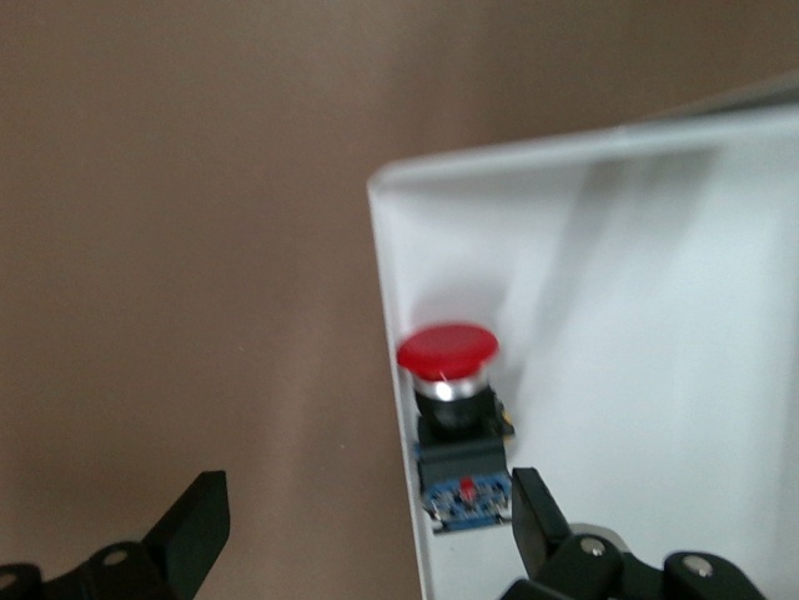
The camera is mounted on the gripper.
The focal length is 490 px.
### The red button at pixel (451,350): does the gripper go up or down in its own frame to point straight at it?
Up.

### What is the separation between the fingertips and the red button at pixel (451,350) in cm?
5.3cm.

